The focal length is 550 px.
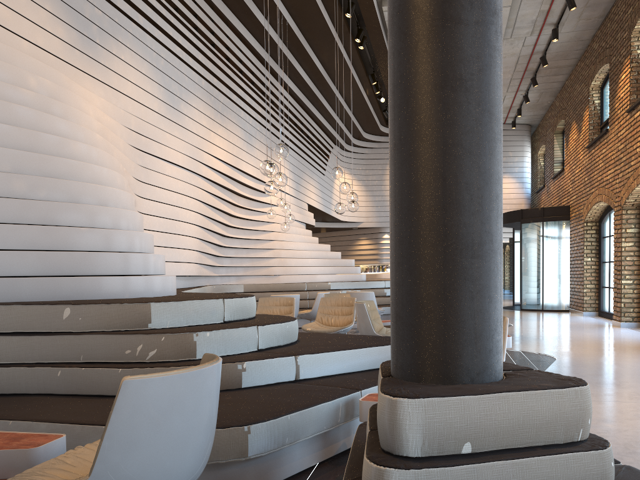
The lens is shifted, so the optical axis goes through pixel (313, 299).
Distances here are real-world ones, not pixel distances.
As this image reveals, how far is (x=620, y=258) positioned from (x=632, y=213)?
2.75 feet

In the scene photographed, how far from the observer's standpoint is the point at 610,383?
204 inches

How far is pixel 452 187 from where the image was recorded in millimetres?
1696

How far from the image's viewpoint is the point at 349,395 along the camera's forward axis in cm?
320

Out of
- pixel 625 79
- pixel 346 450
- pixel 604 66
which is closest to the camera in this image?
pixel 346 450

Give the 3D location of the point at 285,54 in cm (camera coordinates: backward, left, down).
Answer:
(-1084, 54, -483)

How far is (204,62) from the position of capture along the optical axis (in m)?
8.00

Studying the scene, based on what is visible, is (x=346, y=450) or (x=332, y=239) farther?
(x=332, y=239)

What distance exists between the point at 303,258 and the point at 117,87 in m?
6.93

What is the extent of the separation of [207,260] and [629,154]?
24.8ft

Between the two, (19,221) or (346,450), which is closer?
(346,450)

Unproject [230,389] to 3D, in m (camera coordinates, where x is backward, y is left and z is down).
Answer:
(-3.30, 0.49, 0.54)

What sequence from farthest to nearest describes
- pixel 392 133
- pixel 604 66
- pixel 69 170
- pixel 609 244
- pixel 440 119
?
pixel 609 244, pixel 604 66, pixel 69 170, pixel 392 133, pixel 440 119

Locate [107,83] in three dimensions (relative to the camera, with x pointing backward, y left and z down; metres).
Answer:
(-5.69, 2.13, -2.23)

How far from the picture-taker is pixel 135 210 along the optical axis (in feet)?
16.5

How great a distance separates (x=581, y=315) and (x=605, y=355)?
6.87 meters

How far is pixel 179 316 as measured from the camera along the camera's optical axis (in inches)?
140

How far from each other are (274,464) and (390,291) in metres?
1.30

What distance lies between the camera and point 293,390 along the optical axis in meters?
3.28

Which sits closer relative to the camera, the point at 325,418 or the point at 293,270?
the point at 325,418

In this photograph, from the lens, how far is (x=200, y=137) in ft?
25.8

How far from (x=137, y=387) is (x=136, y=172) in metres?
4.97

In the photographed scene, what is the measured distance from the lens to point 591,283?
12.9m
